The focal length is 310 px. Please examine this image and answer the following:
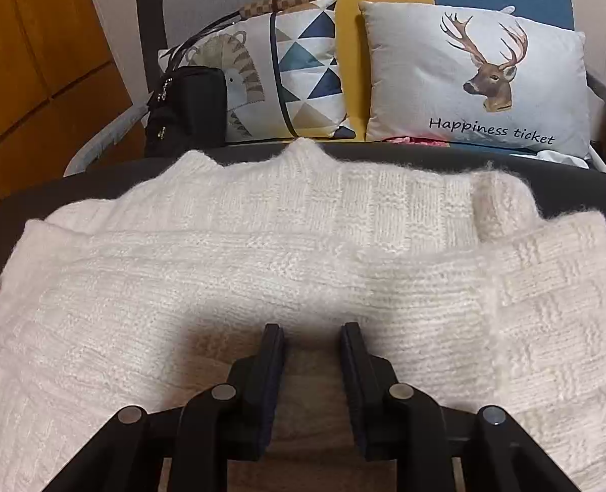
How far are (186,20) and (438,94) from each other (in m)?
0.722

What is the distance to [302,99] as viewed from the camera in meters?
0.609

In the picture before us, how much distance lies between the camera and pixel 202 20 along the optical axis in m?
0.668

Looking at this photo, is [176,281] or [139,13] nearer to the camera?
[176,281]

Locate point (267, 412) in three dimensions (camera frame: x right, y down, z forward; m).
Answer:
(-0.010, 0.047, 0.079)

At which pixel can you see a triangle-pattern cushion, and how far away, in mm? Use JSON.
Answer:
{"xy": [301, 74], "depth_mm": 582}

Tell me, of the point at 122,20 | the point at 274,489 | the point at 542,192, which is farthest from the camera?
the point at 122,20

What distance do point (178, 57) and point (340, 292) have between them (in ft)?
2.639

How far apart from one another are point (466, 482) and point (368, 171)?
0.179 meters

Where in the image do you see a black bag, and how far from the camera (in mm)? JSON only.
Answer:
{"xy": [186, 109], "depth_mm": 573}

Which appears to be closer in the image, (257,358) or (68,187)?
(257,358)

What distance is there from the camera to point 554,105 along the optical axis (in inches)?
16.73

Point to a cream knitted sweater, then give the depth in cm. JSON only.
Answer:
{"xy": [266, 252], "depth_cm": 15.6}

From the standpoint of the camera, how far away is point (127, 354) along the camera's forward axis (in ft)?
0.411

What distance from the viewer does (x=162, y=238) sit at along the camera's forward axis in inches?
7.30

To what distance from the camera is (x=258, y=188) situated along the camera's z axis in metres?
0.211

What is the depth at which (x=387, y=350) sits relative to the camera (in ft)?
0.361

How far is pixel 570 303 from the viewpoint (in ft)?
0.315

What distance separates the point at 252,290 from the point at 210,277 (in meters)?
0.025

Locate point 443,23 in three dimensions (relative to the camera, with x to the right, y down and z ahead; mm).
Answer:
(268, -435, 446)

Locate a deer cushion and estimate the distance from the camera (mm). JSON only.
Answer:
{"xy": [473, 74], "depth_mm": 458}
